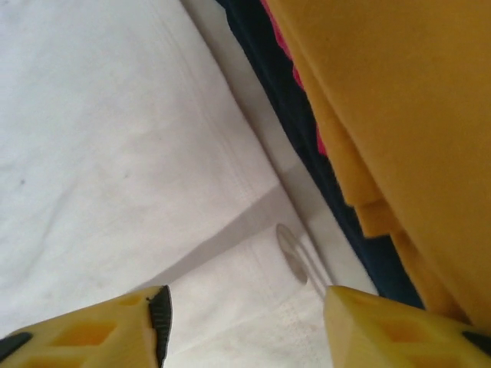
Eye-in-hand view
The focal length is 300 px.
* **gripper aim correction toward the white cloth seen at column 136, row 174:** Left: 6.2cm / up: 0.5cm.
* **the white cloth seen at column 136, row 174 forward offset from the gripper tips along the approach axis:** 8.9cm.
